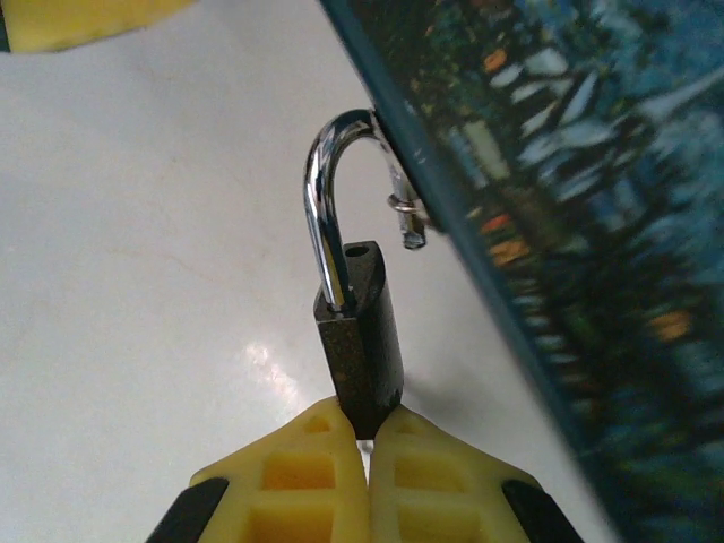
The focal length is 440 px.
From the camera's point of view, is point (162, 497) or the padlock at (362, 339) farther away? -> Point (162, 497)
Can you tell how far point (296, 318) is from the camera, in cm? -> Approx. 17.0cm
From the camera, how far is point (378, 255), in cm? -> Approx. 9.1cm
